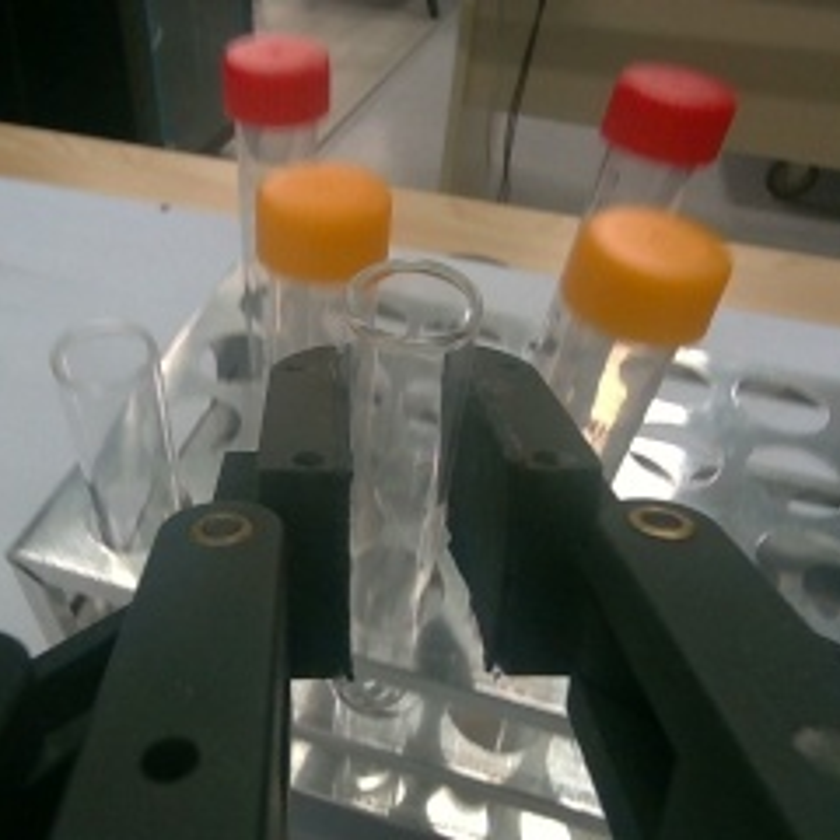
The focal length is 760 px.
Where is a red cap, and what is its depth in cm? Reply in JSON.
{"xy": [278, 78], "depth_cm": 14.1}
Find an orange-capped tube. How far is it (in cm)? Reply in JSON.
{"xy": [645, 278], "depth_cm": 9.9}
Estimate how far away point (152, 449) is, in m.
0.122
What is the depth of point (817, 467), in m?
0.151
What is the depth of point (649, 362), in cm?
10.8
